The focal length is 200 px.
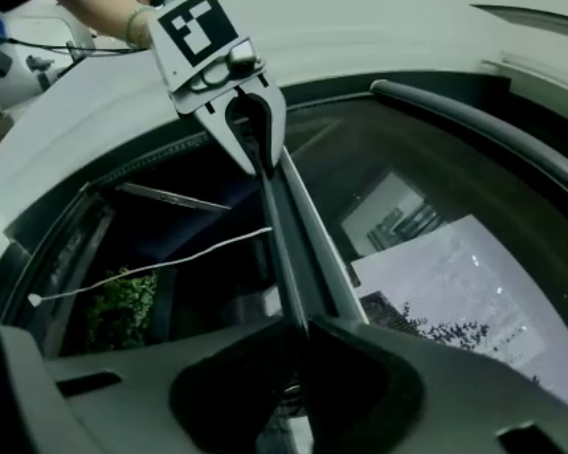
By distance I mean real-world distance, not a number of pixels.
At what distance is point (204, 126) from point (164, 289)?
0.581 metres

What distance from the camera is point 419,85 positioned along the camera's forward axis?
16.70 inches

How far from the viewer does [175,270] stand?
2.128 ft

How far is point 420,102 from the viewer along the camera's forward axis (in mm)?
286

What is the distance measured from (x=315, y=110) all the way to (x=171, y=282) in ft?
2.163

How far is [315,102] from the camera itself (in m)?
0.396

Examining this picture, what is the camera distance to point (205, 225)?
575 millimetres

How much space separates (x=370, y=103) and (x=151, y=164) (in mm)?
509

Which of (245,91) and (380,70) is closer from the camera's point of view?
(245,91)

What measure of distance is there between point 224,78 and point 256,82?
0.117 feet

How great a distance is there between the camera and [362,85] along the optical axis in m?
0.400

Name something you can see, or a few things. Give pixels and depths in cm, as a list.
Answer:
- rail (294, 242): 14.9 cm

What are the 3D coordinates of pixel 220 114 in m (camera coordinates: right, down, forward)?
(-0.066, -0.113, 0.182)

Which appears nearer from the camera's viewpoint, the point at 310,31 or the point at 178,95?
the point at 178,95

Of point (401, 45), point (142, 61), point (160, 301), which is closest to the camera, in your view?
point (142, 61)

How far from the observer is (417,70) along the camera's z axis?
1.322 feet

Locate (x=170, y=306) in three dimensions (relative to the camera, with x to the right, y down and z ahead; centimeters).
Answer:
(-34.4, 24.0, 54.6)

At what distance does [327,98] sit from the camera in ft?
1.313
